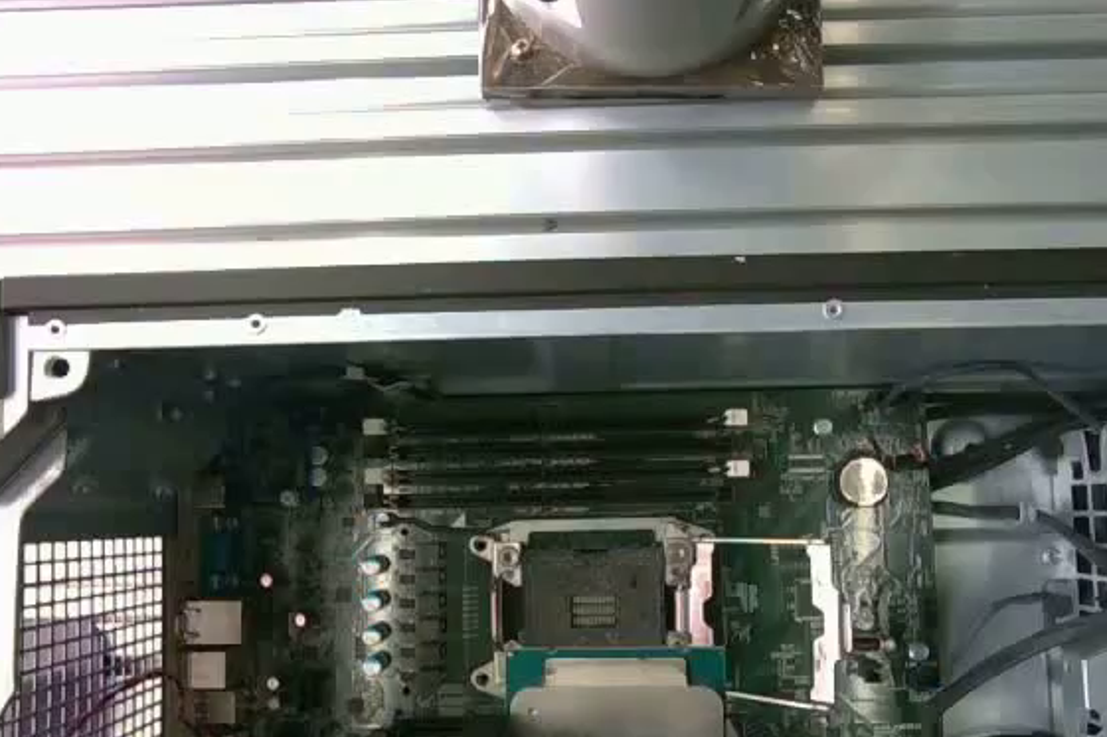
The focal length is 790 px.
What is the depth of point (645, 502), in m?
0.329
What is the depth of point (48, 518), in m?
0.233
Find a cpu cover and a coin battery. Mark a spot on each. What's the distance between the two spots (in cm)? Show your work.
Cpu cover: at (825, 625), depth ≈ 31.5 cm
Coin battery: at (860, 483), depth ≈ 32.5 cm
Offset across the image ≈ 6.0 cm
Depth offset = 32.5 − 31.5 = 1.0 cm
Total distance = √(offset across the image² + depth offset²) = √(6.0² + 1.0²) = 6.1 cm
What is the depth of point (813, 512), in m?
0.329
